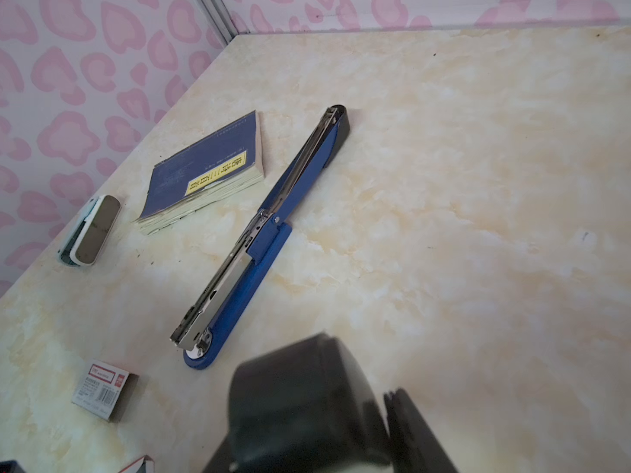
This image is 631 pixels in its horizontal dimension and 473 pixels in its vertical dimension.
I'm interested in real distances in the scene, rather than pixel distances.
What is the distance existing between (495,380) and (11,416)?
497 millimetres

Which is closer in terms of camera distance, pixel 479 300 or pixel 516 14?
pixel 479 300

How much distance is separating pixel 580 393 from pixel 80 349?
0.466 meters

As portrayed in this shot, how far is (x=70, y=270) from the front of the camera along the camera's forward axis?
1.438ft

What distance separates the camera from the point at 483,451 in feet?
0.533

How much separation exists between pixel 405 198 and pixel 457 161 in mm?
56

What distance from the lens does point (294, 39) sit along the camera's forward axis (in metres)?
0.508

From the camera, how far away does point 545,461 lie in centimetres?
15.0

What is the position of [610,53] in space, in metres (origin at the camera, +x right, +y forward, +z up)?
(0.262, 0.251, 0.152)

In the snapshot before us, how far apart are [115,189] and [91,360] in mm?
279

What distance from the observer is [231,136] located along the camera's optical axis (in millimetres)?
415

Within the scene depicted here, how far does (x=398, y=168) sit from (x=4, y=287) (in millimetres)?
722

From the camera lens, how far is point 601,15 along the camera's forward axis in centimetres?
28.3

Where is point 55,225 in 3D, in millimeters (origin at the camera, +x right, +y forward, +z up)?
(-500, 578, 20)

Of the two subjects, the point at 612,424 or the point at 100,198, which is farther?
the point at 100,198

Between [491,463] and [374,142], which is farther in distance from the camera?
[374,142]

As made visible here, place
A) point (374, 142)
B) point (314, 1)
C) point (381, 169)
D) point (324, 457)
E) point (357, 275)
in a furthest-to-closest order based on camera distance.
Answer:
point (314, 1)
point (374, 142)
point (381, 169)
point (357, 275)
point (324, 457)

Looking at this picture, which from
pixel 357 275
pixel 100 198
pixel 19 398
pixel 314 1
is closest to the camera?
pixel 357 275

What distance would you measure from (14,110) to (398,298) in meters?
0.660

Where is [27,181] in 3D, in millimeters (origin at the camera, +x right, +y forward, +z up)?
(-506, 532, 90)

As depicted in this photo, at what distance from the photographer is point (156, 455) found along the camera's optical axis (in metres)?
0.245

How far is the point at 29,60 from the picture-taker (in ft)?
1.596

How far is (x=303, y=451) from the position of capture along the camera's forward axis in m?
0.060
